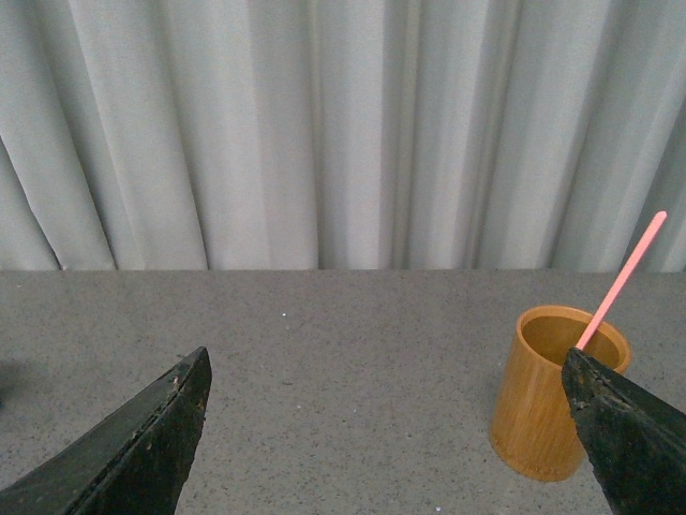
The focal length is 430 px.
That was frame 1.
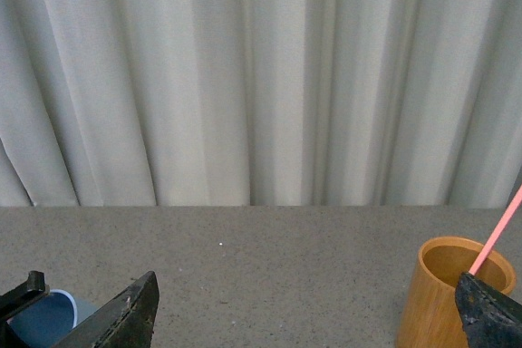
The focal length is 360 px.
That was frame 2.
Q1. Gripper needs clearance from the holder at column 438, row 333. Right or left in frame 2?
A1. left

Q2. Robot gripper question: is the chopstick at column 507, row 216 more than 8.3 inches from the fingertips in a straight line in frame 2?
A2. yes

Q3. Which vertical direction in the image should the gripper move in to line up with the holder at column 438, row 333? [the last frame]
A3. down

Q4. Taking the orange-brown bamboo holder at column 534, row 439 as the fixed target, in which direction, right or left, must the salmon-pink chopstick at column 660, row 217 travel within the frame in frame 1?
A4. left

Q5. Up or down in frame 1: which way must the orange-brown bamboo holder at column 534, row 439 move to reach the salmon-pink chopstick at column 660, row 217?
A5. up

